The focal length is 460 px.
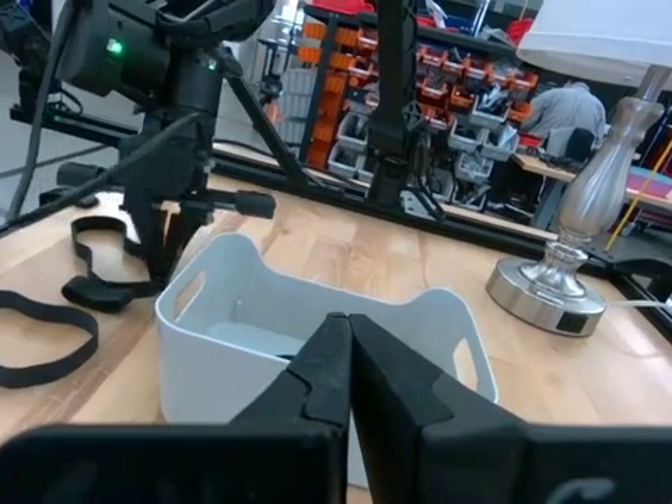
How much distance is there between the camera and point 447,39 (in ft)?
6.612

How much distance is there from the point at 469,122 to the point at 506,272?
5.669ft

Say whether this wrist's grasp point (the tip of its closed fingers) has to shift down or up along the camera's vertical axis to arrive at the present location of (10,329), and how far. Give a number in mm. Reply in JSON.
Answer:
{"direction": "down", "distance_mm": 35}

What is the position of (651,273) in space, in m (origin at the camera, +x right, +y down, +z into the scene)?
(0.466, 0.032, 0.703)

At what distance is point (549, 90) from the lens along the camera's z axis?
2.228 meters

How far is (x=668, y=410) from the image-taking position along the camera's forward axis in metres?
0.431

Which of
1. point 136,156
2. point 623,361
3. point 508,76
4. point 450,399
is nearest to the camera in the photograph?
point 450,399

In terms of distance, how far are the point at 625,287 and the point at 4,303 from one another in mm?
754

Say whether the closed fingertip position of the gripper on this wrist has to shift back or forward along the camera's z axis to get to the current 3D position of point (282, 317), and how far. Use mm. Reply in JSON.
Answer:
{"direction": "forward", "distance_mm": 258}

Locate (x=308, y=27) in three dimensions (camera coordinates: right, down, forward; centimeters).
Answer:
(-15.9, -126.4, 254.0)

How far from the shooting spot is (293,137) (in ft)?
8.951

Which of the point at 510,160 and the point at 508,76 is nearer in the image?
the point at 508,76

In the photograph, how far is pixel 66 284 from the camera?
34.3cm

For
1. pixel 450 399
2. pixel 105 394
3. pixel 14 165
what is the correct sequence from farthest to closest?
1. pixel 14 165
2. pixel 105 394
3. pixel 450 399

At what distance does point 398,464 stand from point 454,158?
225.7 centimetres

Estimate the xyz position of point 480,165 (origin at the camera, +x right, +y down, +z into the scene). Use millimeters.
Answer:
(674, -404, 2181)

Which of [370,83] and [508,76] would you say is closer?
[508,76]

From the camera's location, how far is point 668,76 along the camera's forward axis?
44.5cm

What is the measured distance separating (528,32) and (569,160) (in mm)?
2135

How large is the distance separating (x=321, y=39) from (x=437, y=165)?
3.137 ft

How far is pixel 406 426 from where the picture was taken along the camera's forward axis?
0.201 feet

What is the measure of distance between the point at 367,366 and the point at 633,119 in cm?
50.9

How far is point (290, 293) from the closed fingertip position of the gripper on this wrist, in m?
0.254

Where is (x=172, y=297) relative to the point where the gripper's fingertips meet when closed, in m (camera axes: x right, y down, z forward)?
(-0.101, 0.008, 0.158)

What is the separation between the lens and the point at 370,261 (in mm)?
560

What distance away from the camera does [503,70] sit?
6.707 ft

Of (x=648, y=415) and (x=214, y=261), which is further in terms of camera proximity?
(x=648, y=415)
